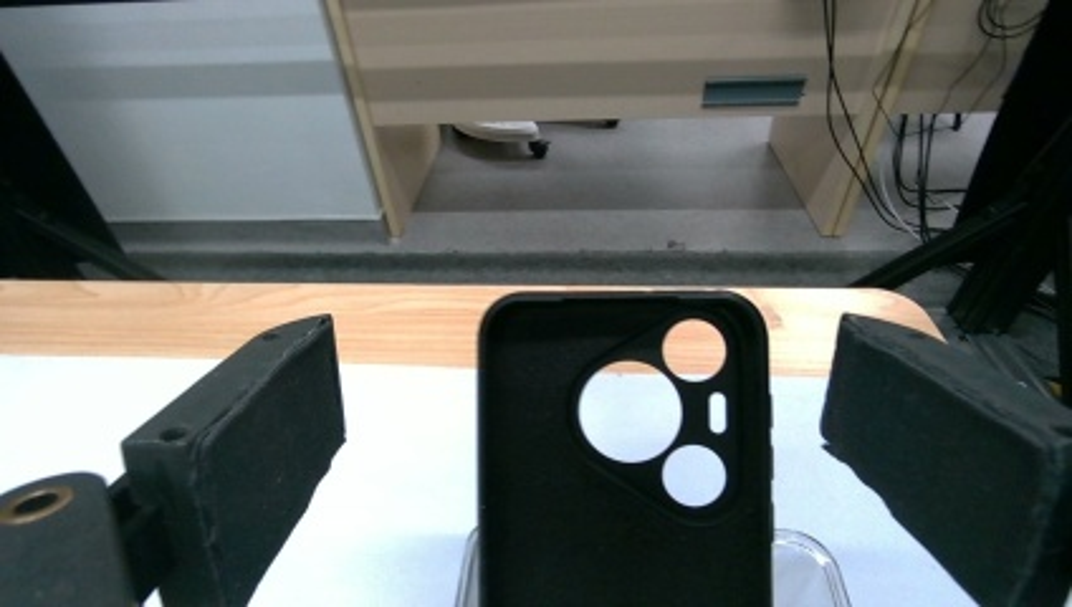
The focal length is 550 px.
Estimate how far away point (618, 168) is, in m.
1.786
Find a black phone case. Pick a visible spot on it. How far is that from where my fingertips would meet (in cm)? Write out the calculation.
Where the fingertips would meet: at (578, 334), depth ~ 11.2 cm
Black phone case: at (592, 539), depth ~ 15.2 cm
Forward = object depth - fingertip depth = 15.2 - 11.2 = 4.0 cm
Right of the fingertips ~ 0.7 cm
Down from the fingertips ~ 5.9 cm
Distance = sqrt(forward**2 + right**2 + down**2) = sqrt(4.0**2 + 0.7**2 + 5.9**2) = 7.2 cm
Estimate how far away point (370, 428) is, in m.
0.278
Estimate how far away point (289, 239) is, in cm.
155.9
